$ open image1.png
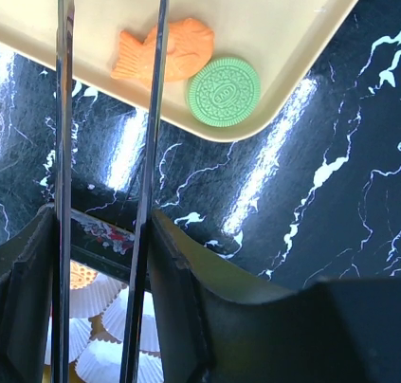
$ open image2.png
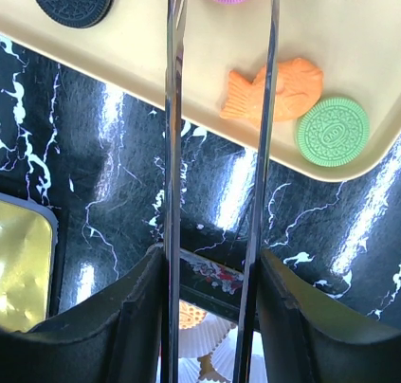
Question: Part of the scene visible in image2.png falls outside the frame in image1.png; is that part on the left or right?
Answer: left

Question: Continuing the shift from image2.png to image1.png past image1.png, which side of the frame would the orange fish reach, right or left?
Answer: left

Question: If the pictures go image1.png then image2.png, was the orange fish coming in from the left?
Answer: yes

